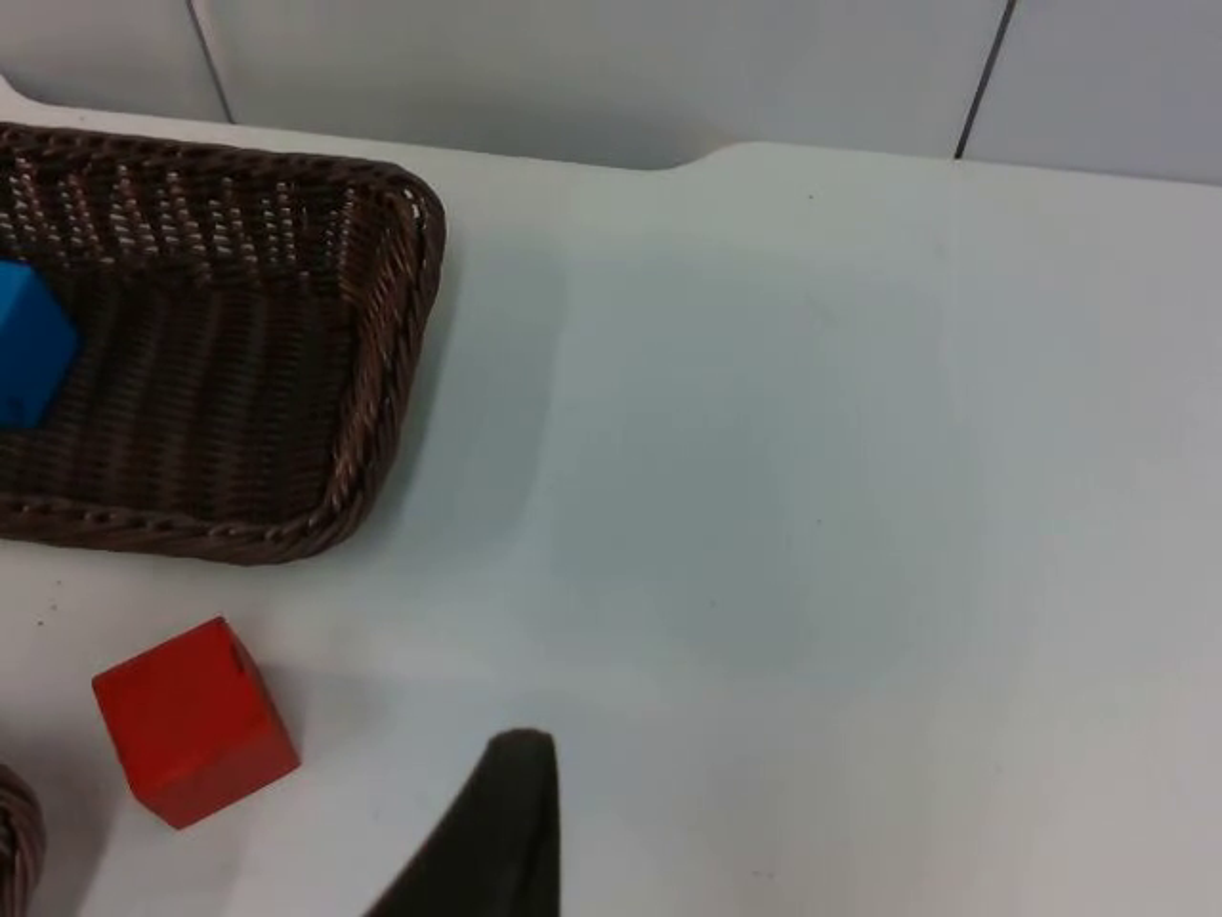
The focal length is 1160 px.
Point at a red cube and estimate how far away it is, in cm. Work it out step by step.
Position in the image: (197, 719)
Edge pixels: (155, 648), (230, 803)
Apparent size = √((230 − 155)² + (803 − 648)²) = 172 px
Actual size ≈ 6.4 cm
Depth = focal length × actual size / apparent size = 1160 × 6.4 / 172 = 43.2 cm
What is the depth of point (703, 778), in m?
0.443
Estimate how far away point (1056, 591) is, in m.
0.483
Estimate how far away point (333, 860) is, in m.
0.428
